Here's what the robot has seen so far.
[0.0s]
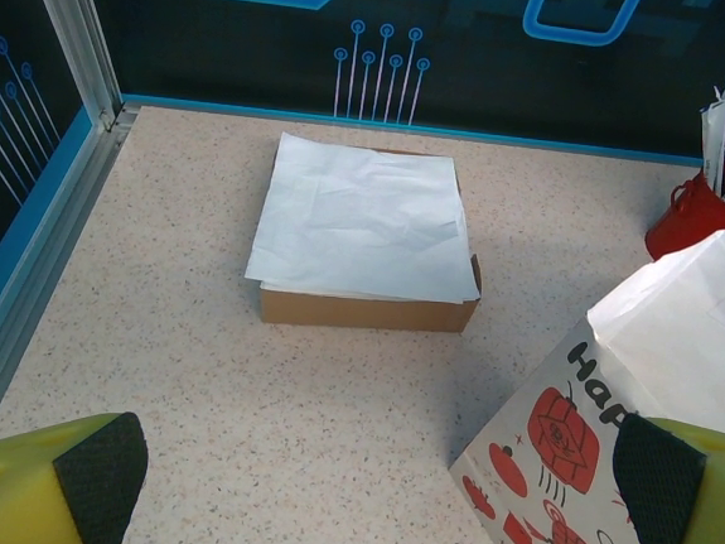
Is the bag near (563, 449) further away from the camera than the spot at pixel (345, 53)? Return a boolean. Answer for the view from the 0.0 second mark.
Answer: False
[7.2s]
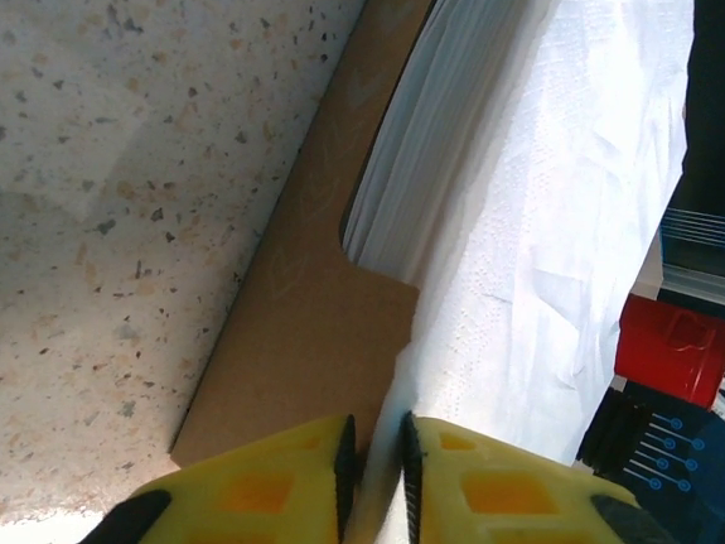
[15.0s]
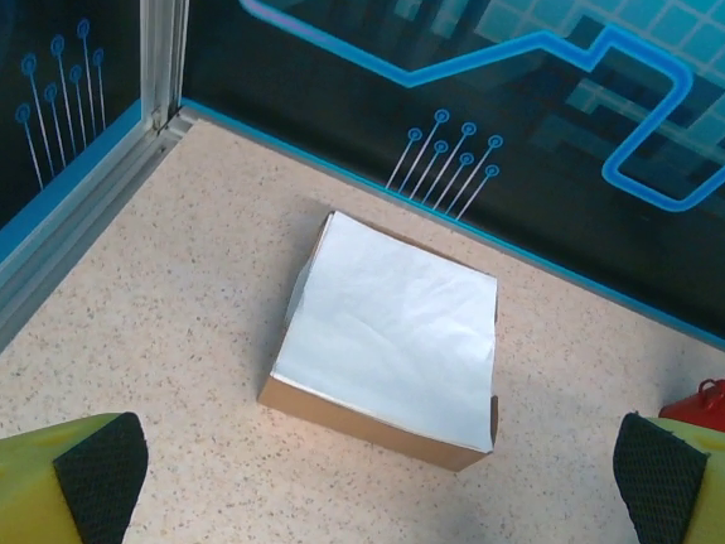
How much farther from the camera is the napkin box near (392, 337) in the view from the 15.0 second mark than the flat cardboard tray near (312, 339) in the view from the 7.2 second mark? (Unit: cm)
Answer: 35.2 centimetres.
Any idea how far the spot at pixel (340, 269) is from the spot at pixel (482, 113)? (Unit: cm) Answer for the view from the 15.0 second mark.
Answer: 26.3 centimetres.
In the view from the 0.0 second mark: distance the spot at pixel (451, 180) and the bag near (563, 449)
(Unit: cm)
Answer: 35.9 centimetres.
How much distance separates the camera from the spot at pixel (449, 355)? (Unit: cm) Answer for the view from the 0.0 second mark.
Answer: 49.0 centimetres.
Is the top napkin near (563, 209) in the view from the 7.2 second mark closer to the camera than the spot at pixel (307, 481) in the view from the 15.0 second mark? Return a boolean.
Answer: True
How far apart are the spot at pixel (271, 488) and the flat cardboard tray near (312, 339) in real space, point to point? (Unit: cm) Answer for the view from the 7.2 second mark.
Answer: 4.2 centimetres.
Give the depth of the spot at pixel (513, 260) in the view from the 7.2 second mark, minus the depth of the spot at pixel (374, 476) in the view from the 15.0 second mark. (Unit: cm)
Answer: -32.9 centimetres.
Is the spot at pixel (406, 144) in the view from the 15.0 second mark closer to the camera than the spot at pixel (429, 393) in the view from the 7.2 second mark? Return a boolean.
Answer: False
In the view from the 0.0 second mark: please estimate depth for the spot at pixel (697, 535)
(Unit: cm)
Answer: 7.0 centimetres.
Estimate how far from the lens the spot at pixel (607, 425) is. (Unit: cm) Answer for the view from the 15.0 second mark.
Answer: 56.4 centimetres.
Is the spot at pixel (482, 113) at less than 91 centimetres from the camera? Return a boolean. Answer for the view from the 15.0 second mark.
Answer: True
